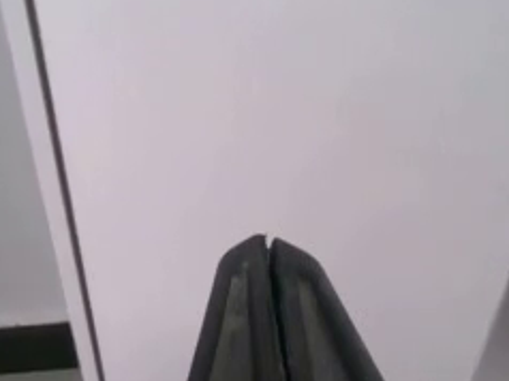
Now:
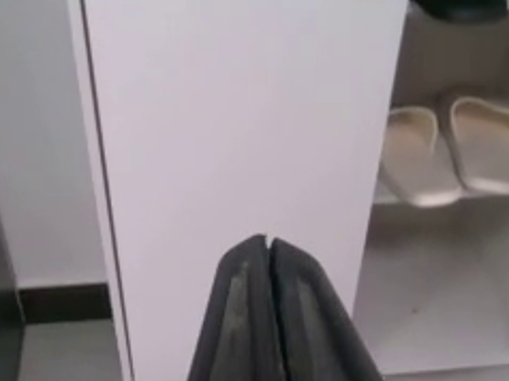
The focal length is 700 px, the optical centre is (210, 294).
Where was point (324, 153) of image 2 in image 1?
[463, 131]
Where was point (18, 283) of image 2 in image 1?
out of view
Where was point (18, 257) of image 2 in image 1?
out of view
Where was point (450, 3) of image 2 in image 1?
out of view
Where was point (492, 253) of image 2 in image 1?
out of view
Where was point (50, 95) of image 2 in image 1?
out of view
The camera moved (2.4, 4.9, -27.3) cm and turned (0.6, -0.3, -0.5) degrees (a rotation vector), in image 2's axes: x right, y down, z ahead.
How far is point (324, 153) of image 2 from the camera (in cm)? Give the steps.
Match in image 1: (463, 131)
Lens distortion: small
Without the rotation = (463, 131) rotated by (-0.6, 0.3, 0.5) degrees = (468, 141)
Disparity in x = 468 − 324 = 144 px
Pixels from centre = 468 − 210 = 258 px
Depth = (focal length × move right − pixels from centre × move ahead) ÷ disparity = (700 × 2.4 − 258 × (-27.3)) ÷ 144 = (1680 − (-7043.4)) ÷ 144 = 8723.4 ÷ 144 = 60.6 cm
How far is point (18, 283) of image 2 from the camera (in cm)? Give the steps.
Match in image 1: out of view, so can't triangulate
Depth ≈ 102.6 cm
